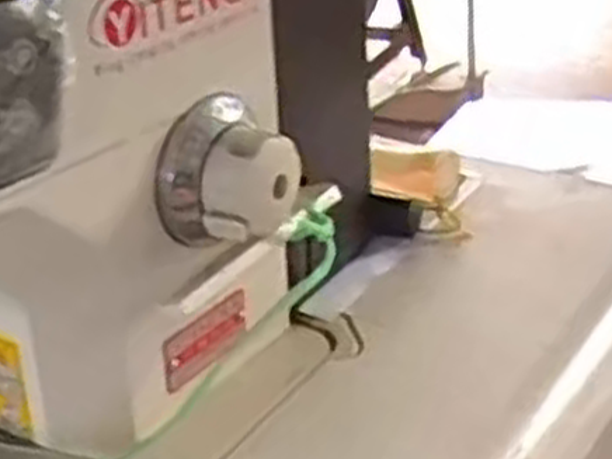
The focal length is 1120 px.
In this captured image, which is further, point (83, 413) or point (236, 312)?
point (236, 312)

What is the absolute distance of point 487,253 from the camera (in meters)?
0.59

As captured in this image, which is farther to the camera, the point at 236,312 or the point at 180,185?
the point at 236,312

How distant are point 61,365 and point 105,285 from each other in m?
0.04

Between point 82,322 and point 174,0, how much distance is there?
129 millimetres

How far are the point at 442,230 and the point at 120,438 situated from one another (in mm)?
213

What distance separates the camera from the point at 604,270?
0.59 m

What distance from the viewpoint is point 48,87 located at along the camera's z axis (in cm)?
37.3

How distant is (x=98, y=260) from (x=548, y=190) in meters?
0.30

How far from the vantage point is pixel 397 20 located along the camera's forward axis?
1.74 meters

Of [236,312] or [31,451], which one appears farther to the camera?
[236,312]

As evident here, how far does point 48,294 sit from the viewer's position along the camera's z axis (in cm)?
41.8

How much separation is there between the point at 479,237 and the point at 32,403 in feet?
0.85

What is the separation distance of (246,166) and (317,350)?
0.13 m

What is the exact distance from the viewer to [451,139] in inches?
67.83

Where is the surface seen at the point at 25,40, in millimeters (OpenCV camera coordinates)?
(-93, -63, 362)

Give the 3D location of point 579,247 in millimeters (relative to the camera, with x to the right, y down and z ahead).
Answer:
(141, 9, 597)

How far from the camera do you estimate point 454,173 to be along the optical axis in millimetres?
625

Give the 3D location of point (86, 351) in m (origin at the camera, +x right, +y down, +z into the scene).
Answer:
(-0.086, 0.048, 0.437)

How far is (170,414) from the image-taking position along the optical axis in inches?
18.80

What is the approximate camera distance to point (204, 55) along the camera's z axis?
1.464 ft
